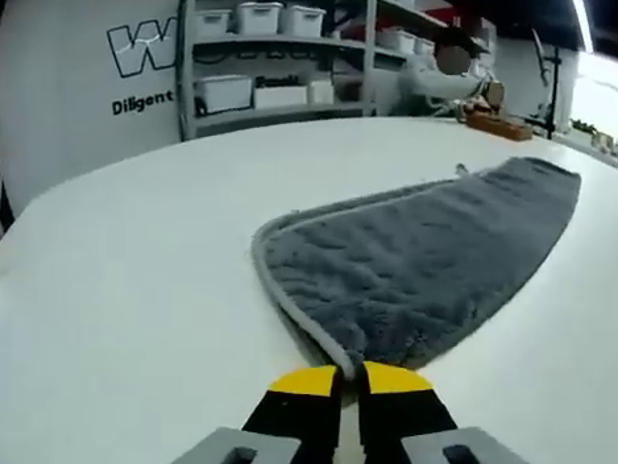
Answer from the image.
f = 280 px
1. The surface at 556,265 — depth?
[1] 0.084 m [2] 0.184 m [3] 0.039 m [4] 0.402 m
2
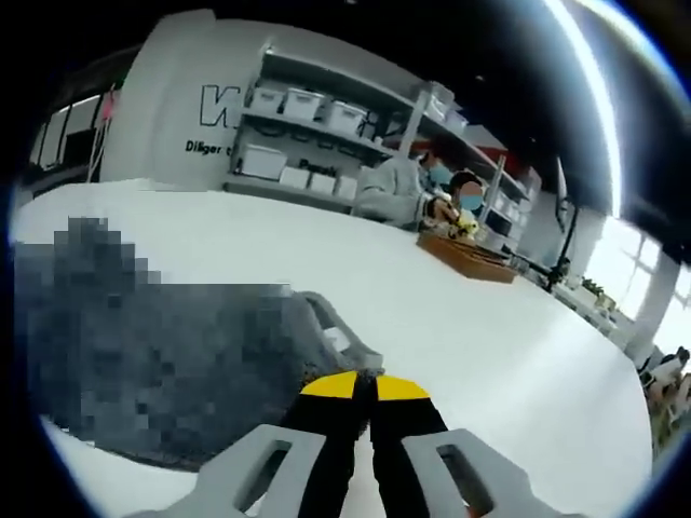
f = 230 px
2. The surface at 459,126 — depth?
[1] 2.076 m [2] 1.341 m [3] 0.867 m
1
